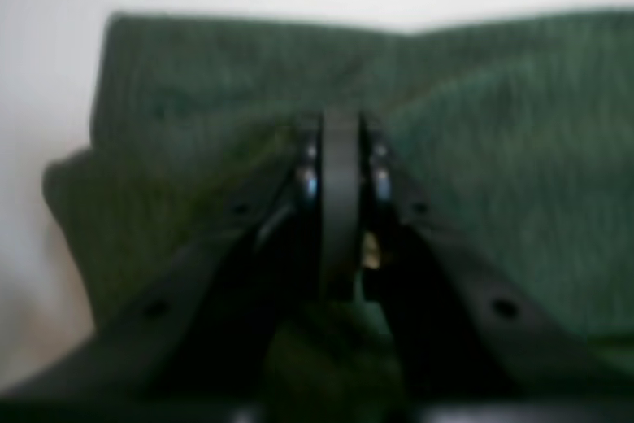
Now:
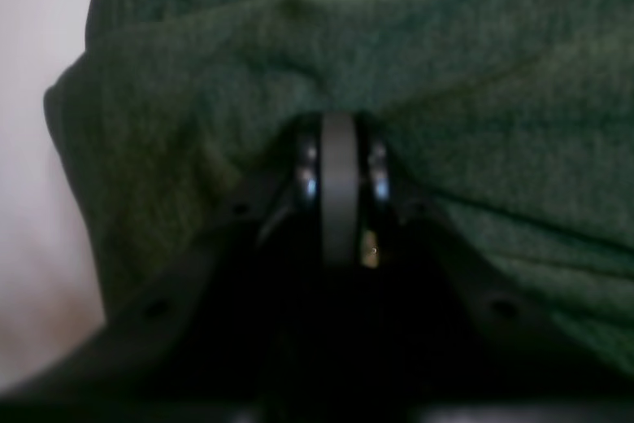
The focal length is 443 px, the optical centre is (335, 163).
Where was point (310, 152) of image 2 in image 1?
on the gripper
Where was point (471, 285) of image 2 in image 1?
on the gripper
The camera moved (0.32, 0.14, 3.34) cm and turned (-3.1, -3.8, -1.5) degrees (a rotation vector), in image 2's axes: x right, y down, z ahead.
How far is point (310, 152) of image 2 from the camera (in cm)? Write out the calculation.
In image 1: it moves with the camera, so can't triangulate
Estimated depth ≈ 10.6 cm
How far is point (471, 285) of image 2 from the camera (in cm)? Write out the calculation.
In image 1: it moves with the camera, so can't triangulate
Estimated depth ≈ 6.8 cm
